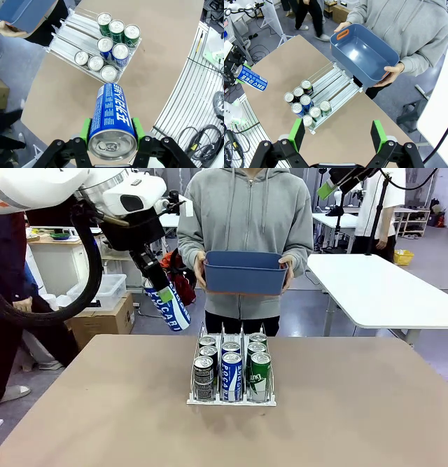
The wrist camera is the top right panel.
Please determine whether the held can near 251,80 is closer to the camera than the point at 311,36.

Yep

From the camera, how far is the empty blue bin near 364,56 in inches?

23.5 in

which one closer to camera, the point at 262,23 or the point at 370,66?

The point at 370,66

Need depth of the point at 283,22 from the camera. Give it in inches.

89.5 in

